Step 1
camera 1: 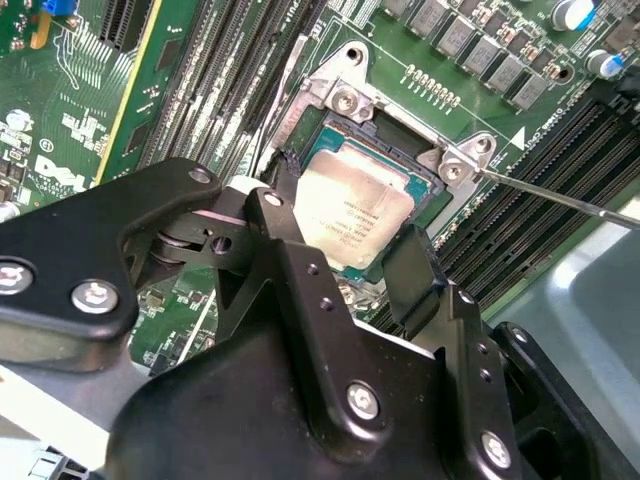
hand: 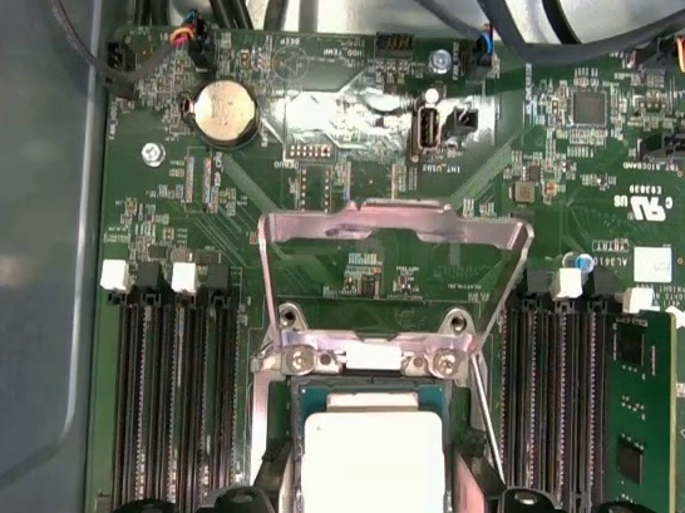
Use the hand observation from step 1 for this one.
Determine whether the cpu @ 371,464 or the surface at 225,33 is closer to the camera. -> The cpu @ 371,464.
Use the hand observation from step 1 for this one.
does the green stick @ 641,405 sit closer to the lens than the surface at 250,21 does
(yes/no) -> Yes.
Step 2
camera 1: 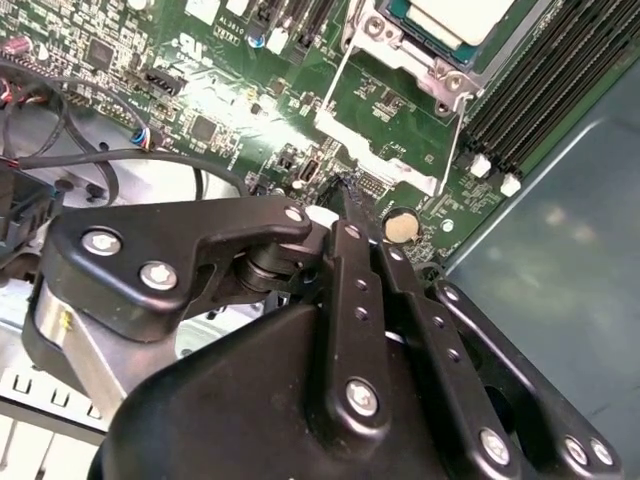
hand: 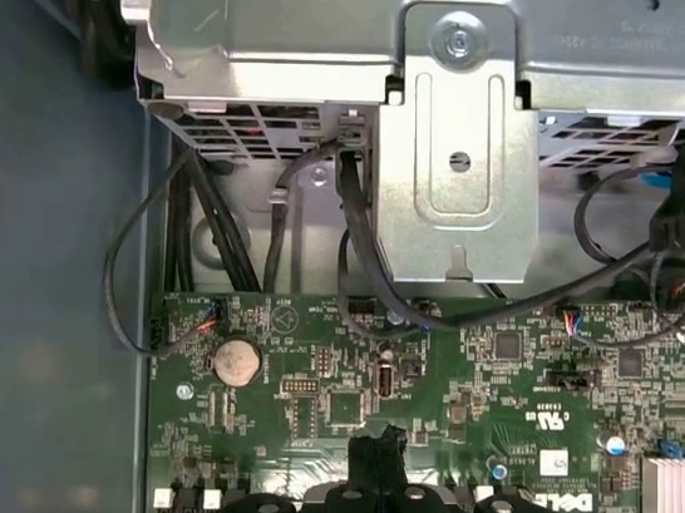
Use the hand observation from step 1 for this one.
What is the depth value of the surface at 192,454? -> 15.9cm.
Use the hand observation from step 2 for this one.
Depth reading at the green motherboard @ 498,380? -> 22.8cm.
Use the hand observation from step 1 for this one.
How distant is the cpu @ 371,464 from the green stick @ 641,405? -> 8.0cm.
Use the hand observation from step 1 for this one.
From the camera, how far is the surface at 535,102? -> 16.8cm.
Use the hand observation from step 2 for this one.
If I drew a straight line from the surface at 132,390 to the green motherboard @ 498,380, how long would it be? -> 16.2cm.
